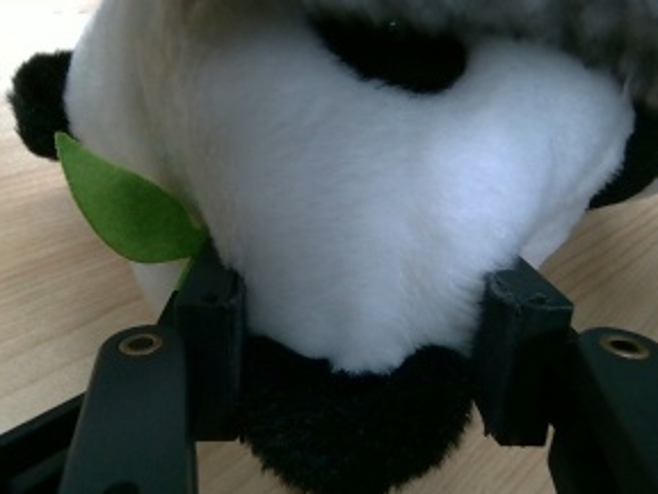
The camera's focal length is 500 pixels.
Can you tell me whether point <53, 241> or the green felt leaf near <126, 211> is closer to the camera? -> the green felt leaf near <126, 211>
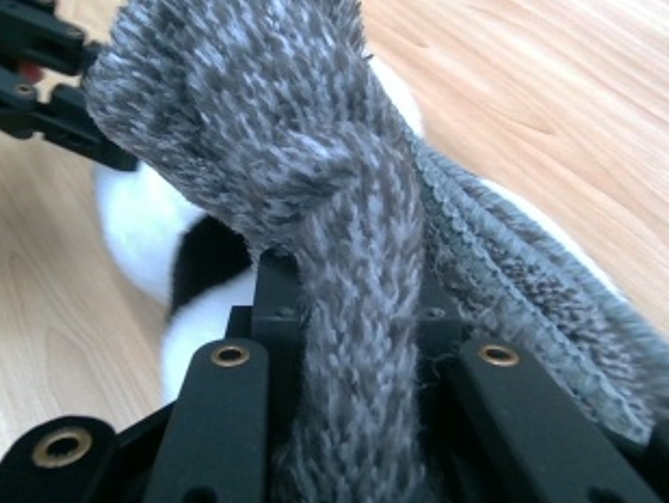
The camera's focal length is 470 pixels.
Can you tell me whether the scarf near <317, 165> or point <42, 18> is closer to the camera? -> the scarf near <317, 165>
